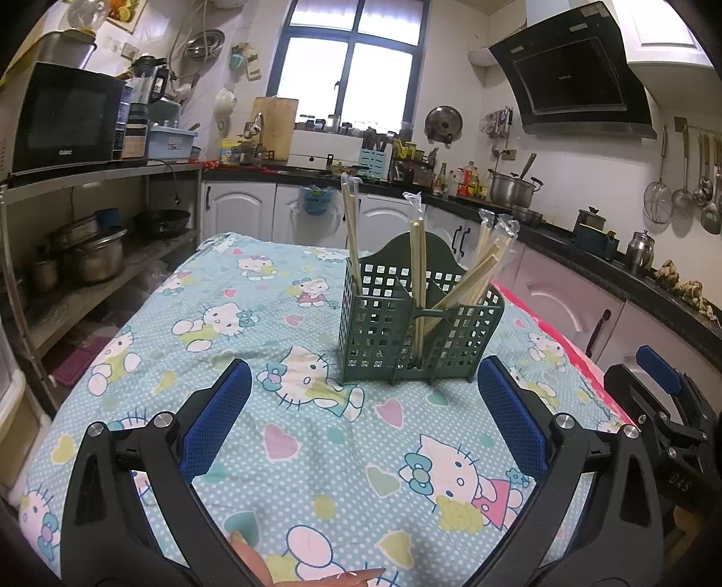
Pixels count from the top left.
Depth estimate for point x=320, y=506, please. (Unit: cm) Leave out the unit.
15.5
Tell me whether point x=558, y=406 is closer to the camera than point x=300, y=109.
Yes.
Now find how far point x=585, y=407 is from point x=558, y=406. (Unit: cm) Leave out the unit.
5.6
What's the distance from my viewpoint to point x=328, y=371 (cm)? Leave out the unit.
30.3
